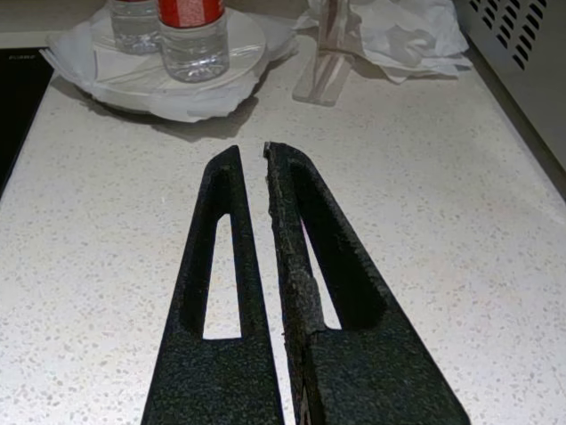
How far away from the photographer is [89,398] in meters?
0.347

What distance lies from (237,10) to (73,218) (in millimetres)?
362

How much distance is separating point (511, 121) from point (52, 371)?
0.468 m

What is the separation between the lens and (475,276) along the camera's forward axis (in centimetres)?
43.5

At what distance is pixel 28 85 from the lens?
588mm

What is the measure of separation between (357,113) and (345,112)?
11 mm

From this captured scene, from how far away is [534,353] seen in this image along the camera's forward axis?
0.391 m

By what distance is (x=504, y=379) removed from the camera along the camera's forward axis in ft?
1.235

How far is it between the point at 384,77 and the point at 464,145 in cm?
13.0

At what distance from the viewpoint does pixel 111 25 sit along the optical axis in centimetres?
59.8

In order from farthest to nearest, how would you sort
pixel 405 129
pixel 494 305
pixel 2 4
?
1. pixel 2 4
2. pixel 405 129
3. pixel 494 305

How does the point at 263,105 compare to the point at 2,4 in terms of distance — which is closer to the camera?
the point at 263,105

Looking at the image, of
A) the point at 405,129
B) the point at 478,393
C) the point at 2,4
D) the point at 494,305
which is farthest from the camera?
the point at 2,4

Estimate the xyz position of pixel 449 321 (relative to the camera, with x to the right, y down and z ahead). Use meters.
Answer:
(0.110, 0.072, 0.405)

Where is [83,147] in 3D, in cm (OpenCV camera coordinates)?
(-18.9, -6.1, 52.1)

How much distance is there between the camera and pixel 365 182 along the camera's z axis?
504 mm

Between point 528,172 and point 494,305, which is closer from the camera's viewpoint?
point 494,305

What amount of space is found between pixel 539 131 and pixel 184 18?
0.329 meters

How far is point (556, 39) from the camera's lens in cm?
49.0

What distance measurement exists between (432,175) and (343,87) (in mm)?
153

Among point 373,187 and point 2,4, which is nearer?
point 373,187

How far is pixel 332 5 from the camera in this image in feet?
1.837

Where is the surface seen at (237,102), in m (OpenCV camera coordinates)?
(-0.044, -0.104, 0.531)
